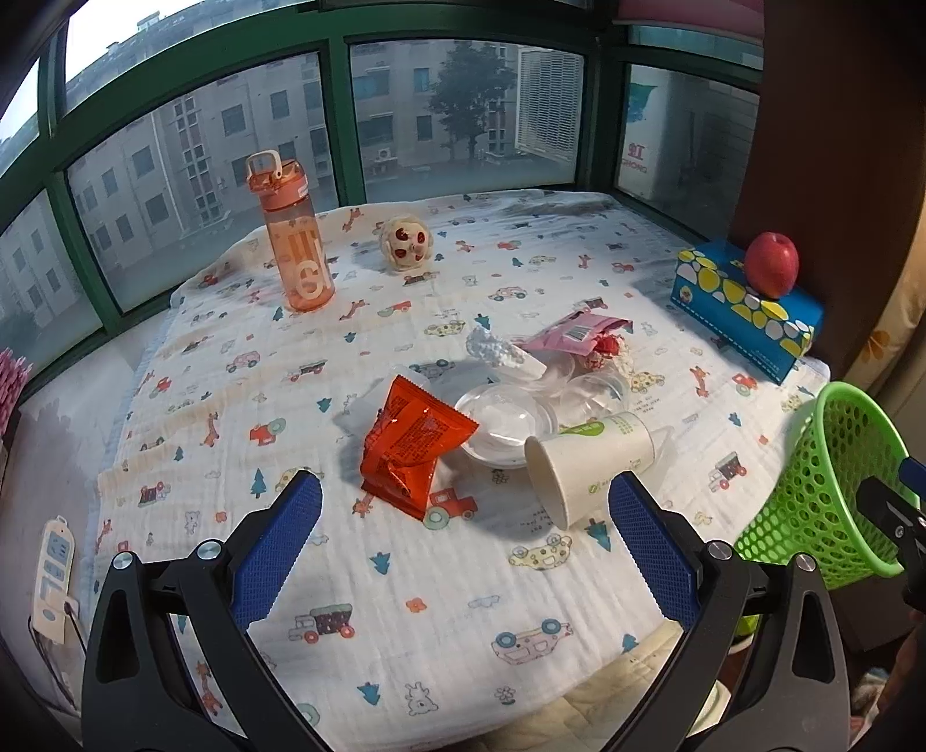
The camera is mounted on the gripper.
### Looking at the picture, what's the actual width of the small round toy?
About 3.0 inches.

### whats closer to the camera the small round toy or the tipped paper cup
The tipped paper cup.

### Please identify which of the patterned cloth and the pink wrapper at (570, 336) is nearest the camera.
The patterned cloth.

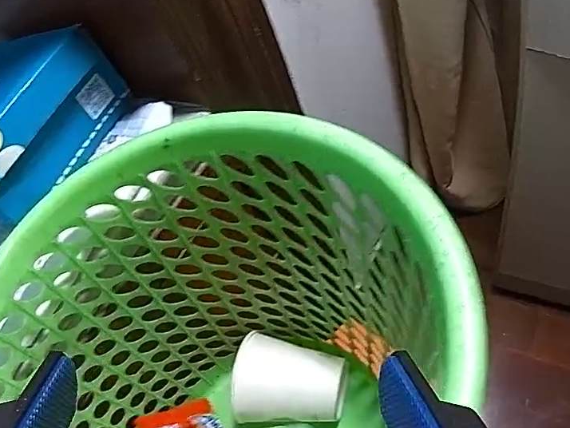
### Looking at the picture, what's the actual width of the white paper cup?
About 3.5 inches.

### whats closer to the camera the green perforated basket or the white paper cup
The green perforated basket.

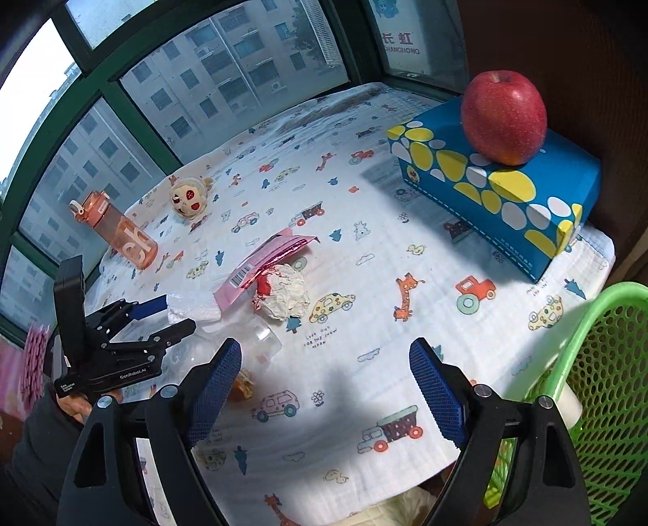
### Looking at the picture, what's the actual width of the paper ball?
About 2.0 inches.

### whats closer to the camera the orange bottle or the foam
The foam.

